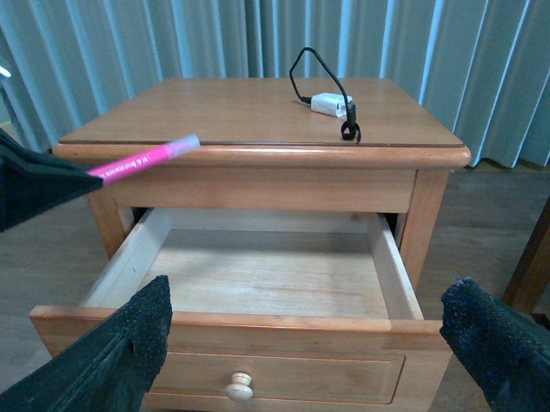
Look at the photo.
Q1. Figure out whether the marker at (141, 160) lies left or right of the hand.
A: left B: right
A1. A: left

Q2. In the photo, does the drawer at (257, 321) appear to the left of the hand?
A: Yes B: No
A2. A: Yes

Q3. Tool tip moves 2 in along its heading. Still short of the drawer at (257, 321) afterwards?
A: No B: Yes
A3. B: Yes

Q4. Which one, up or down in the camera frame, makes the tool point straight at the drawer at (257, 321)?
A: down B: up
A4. A: down

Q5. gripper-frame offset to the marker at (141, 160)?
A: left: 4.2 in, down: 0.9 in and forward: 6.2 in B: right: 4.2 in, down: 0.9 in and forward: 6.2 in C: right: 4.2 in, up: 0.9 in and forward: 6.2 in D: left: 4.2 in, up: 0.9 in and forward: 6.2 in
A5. A: left: 4.2 in, down: 0.9 in and forward: 6.2 in

